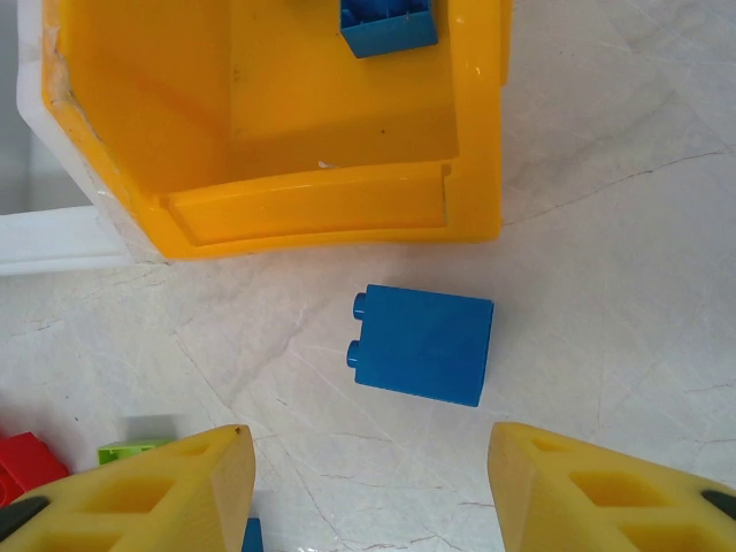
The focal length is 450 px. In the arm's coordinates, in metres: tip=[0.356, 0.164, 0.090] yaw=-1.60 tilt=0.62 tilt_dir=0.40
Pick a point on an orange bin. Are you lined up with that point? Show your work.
Orange bin: pixel (231, 120)
Going straight down, the gripper lands at: (412, 407)
Gap right in the image ≈ -0.077 m
Gap up in the image ≈ 0.111 m
Image right, in the arm's axes = (cos(yaw), sin(yaw)) = (cos(-1.60), sin(-1.60)) = (-0.029, -1.000)
Image up, in the arm's axes = (-sin(yaw), cos(yaw)) = (1.000, -0.029)
Move = gap right × image right + gap up × image up = -0.077 × (-0.029, -1.000) + 0.111 × (1.000, -0.029) = (0.113, 0.074) m
Target = tip + move = (0.356, 0.164) + (0.113, 0.074) = (0.469, 0.238) m
Distance to move = √(0.113² + 0.074²) = 0.135 m
Lined up (within 0.02 m)? 0.135 ≥ 0.02, so no
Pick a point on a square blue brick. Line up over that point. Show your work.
Square blue brick: pixel (422, 345)
Going straight down, the gripper lands at: (412, 407)
Gap right in the image ≈ 0.004 m
Gap up in the image ≈ 0.019 m
Image right, in the arm's axes = (cos(yaw), sin(yaw)) = (cos(-1.60), sin(-1.60)) = (-0.029, -1.000)
Image up, in the arm's axes = (-sin(yaw), cos(yaw)) = (1.000, -0.029)
Move = gap right × image right + gap up × image up = 0.004 × (-0.029, -1.000) + 0.019 × (1.000, -0.029) = (0.019, -0.005) m
Target = tip + move = (0.356, 0.164) + (0.019, -0.005) = (0.375, 0.159) m
Distance to move = √(0.019² + (-0.005)²) = 0.01965 m
Lined up to begin with (within 0.02 m)? 0.01965 < 0.02, so yes
